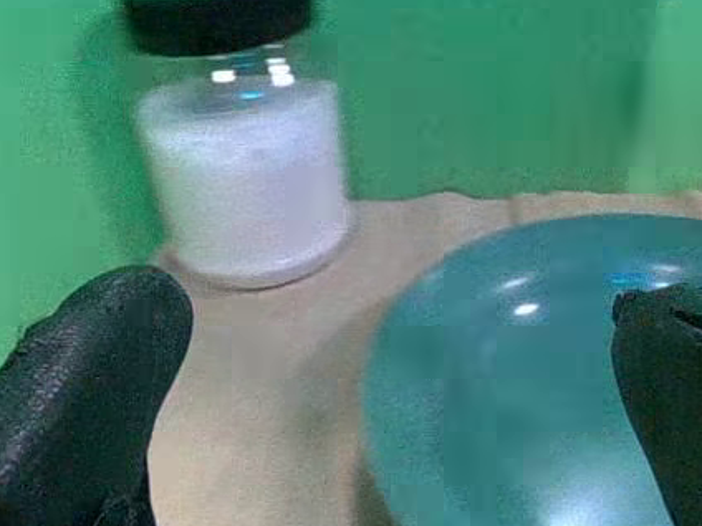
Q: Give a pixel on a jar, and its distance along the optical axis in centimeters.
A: (240, 129), 33 centimeters
